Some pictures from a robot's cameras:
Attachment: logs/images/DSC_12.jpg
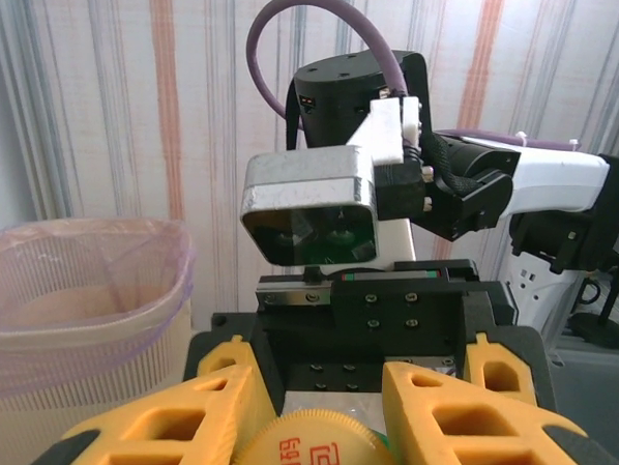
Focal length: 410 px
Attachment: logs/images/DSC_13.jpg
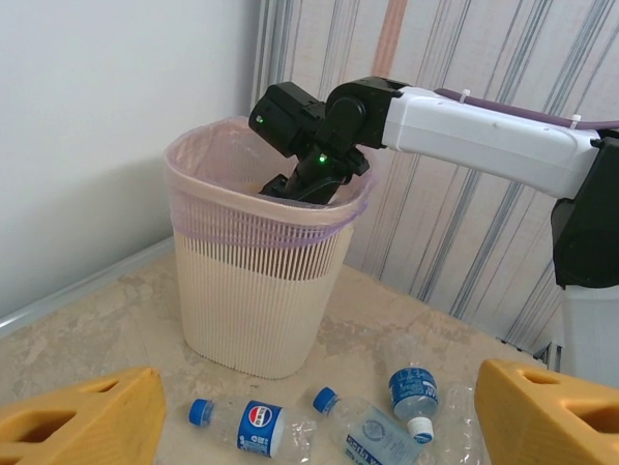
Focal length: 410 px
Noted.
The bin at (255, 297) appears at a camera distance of 0.50 m.
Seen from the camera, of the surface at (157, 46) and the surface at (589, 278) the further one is the surface at (157, 46).
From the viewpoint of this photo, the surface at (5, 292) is 0.66 m away.
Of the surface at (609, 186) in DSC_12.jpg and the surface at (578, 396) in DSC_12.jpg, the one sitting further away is the surface at (578, 396) in DSC_12.jpg.
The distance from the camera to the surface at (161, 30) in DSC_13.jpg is 0.70 m.
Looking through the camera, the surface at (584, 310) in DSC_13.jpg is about 0.37 m away.
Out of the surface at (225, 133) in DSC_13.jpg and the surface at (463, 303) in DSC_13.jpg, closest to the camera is the surface at (225, 133) in DSC_13.jpg.
